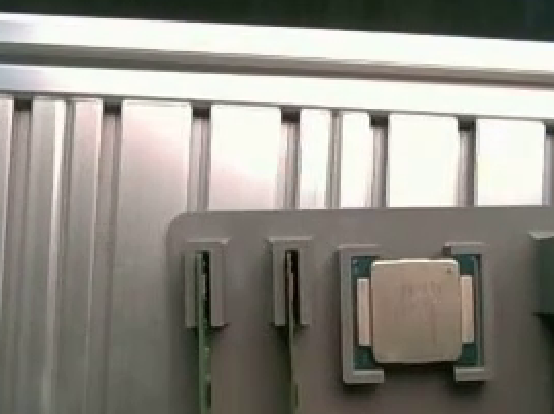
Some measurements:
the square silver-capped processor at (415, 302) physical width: 0.038 m.
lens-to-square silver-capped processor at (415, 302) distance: 0.337 m.
